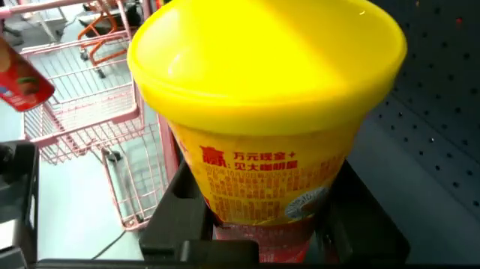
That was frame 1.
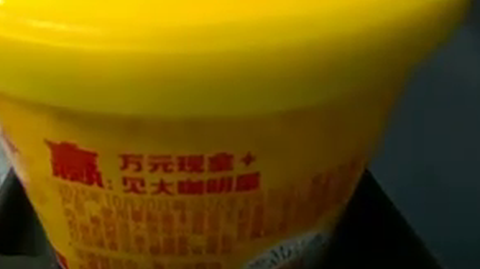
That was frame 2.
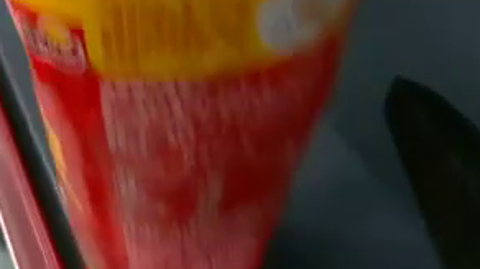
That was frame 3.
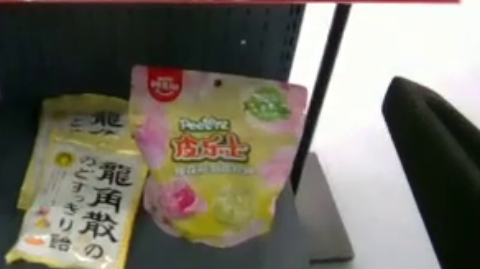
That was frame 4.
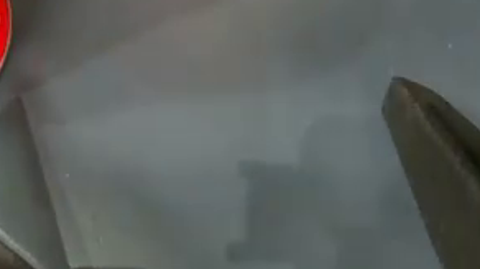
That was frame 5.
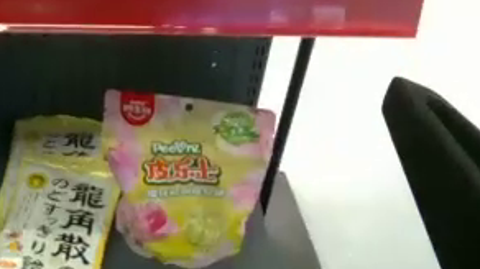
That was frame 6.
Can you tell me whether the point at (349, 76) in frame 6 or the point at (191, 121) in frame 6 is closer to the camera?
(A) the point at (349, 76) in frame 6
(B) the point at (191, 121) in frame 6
B
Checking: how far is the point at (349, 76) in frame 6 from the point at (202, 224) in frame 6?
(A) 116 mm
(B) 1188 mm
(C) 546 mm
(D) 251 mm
B
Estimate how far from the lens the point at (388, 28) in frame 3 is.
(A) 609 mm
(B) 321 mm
B
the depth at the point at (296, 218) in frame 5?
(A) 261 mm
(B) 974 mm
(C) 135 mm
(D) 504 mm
C
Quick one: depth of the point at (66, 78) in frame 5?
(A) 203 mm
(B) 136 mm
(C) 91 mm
B
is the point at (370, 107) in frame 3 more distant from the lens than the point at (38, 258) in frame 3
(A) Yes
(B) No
A
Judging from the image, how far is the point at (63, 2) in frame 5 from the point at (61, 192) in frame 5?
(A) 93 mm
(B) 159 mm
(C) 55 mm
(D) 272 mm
C
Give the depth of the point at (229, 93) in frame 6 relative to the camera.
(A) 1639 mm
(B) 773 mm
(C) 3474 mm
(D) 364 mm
B
